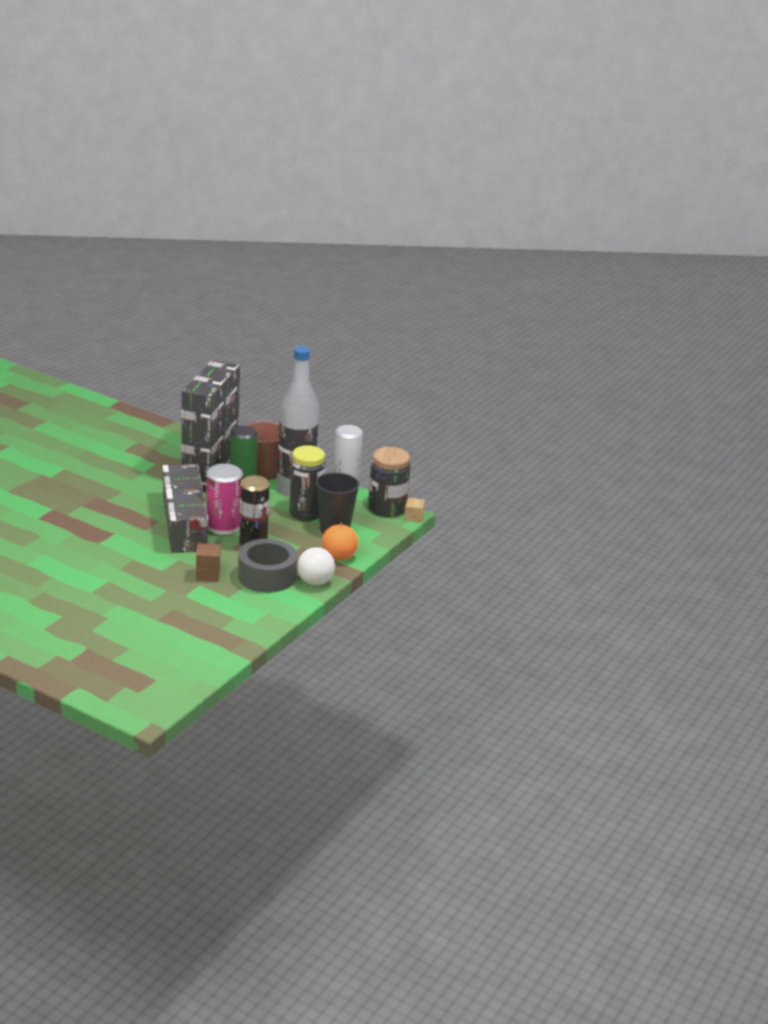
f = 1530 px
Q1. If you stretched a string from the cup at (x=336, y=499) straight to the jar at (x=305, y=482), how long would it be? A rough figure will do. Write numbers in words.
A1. eight centimetres

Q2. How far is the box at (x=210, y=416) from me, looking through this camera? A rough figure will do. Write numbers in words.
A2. two hundred ninety-two centimetres

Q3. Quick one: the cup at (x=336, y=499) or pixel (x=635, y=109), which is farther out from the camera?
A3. pixel (x=635, y=109)

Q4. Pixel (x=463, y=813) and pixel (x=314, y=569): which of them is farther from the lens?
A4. pixel (x=463, y=813)

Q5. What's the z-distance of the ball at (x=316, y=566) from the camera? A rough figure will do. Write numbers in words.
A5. two hundred seventy centimetres

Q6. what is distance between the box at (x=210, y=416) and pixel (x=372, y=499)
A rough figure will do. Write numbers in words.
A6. thirty-five centimetres

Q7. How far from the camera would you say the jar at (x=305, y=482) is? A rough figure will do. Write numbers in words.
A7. two hundred eighty-eight centimetres

